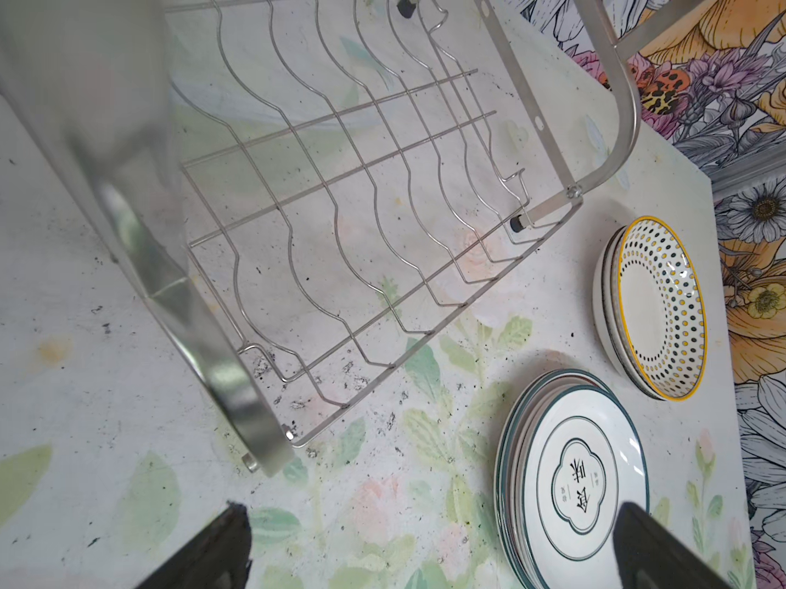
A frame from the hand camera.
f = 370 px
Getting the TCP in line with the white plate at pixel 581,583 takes 12.7 cm to the right and 25.0 cm down.
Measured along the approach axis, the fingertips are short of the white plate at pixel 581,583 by 12.7 cm.
